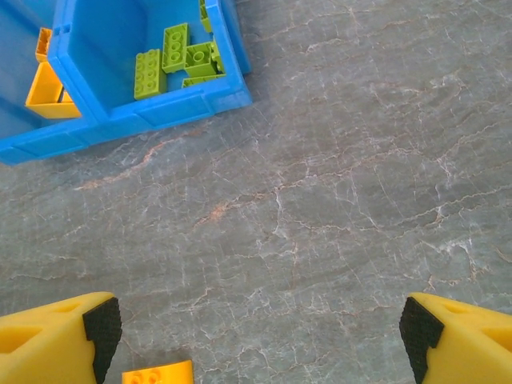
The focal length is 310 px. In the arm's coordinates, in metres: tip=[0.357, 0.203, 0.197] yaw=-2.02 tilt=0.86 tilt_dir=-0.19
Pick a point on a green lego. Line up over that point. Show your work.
Green lego: at (150, 76)
Where the gripper would land: (322, 309)
Gap right in the image ≈ -0.173 m
Gap up in the image ≈ 0.251 m
Image right, in the arm's axes = (cos(yaw), sin(yaw)) = (cos(-2.02), sin(-2.02)) = (-0.434, -0.901)
Image up, in the arm's axes = (-sin(yaw), cos(yaw)) = (0.901, -0.434)
Move = gap right × image right + gap up × image up = -0.173 × (-0.434, -0.901) + 0.251 × (0.901, -0.434) = (0.301, 0.047) m
New position = tip + move = (0.357, 0.203) + (0.301, 0.047) = (0.658, 0.250) m
Distance to move = √(0.301² + 0.047²) = 0.305 m
Lined up to begin with (within 0.02 m)? 0.305 ≥ 0.02, so no
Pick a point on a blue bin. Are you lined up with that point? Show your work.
Blue bin: at (100, 35)
Where the gripper would land: (322, 309)
Gap right in the image ≈ -0.199 m
Gap up in the image ≈ 0.265 m
Image right, in the arm's axes = (cos(yaw), sin(yaw)) = (cos(-2.02), sin(-2.02)) = (-0.434, -0.901)
Image up, in the arm's axes = (-sin(yaw), cos(yaw)) = (0.901, -0.434)
Move = gap right × image right + gap up × image up = -0.199 × (-0.434, -0.901) + 0.265 × (0.901, -0.434) = (0.325, 0.064) m
New position = tip + move = (0.357, 0.203) + (0.325, 0.064) = (0.682, 0.267) m
Distance to move = √(0.325² + 0.064²) = 0.331 m
Lined up (within 0.02 m)? 0.331 ≥ 0.02, so no
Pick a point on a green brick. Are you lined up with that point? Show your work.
Green brick: at (200, 66)
Where the gripper would land: (322, 309)
Gap right in the image ≈ -0.111 m
Gap up in the image ≈ 0.251 m
Image right, in the arm's axes = (cos(yaw), sin(yaw)) = (cos(-2.02), sin(-2.02)) = (-0.434, -0.901)
Image up, in the arm's axes = (-sin(yaw), cos(yaw)) = (0.901, -0.434)
Move = gap right × image right + gap up × image up = -0.111 × (-0.434, -0.901) + 0.251 × (0.901, -0.434) = (0.274, -0.009) m
New position = tip + move = (0.357, 0.203) + (0.274, -0.009) = (0.631, 0.194) m
Distance to move = √(0.274² + (-0.009)²) = 0.274 m
Lined up (within 0.02 m)? 0.274 ≥ 0.02, so no
